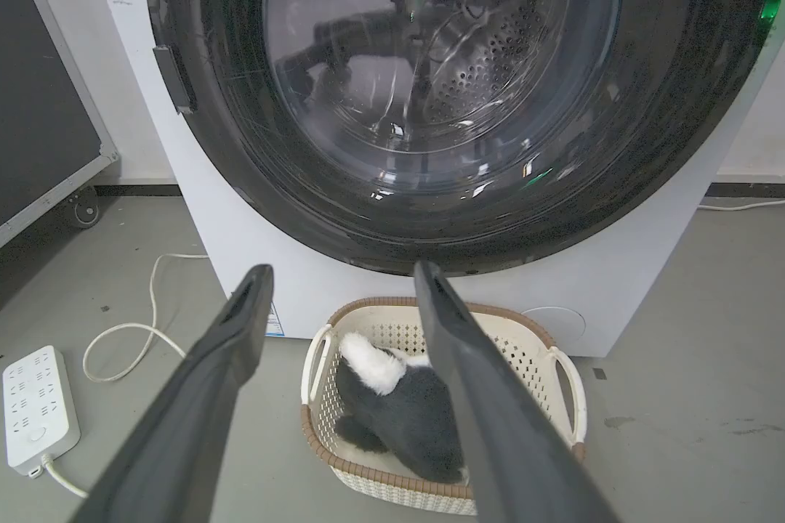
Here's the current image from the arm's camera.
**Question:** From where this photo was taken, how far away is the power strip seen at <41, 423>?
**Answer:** 54.8 cm.

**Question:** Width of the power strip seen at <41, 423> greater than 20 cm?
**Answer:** No.

